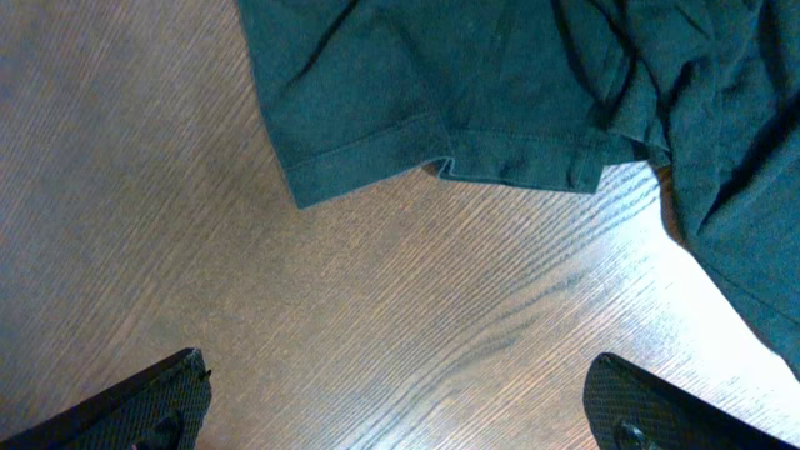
How much more must the gripper move forward for its fingers to be level with the dark garment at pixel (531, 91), in cm? Format: JSON
Answer: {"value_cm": 13.3}
Up or down, and how much, to bring the fingers in line with the dark garment in the wrist camera picture, in cm? Format: JSON Count up as positive.
Answer: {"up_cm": 4.8}
how far left-right is the dark garment relative to the hand
Measure in cm. Format: JSON Positive means right.
Answer: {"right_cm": 6.5}
